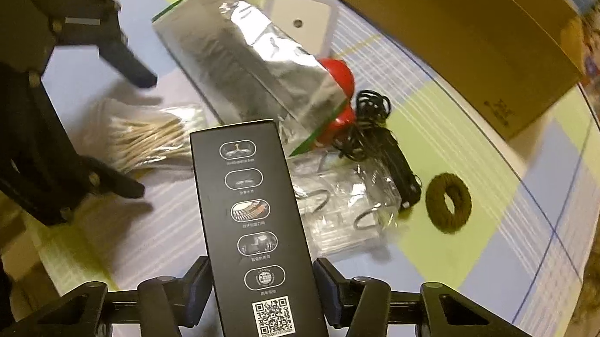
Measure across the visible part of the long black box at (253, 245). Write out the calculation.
True size ≈ 3.7 cm
Endpoints: (209, 255), (304, 235)
Apparent size = √((304 − 209)² + (255 − 235)²) = 97 px
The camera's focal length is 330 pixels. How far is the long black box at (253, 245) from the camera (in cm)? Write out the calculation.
Depth = focal length × true size ÷ apparent size = 330 × 3.7 ÷ 97 = 12.6 cm
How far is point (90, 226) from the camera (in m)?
0.204
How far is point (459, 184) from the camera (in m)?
0.236
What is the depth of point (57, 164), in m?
0.134
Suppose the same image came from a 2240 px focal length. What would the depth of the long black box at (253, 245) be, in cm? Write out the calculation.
Depth = focal length × true size ÷ apparent size = 2240 × 3.7 ÷ 97 = 85.4 cm
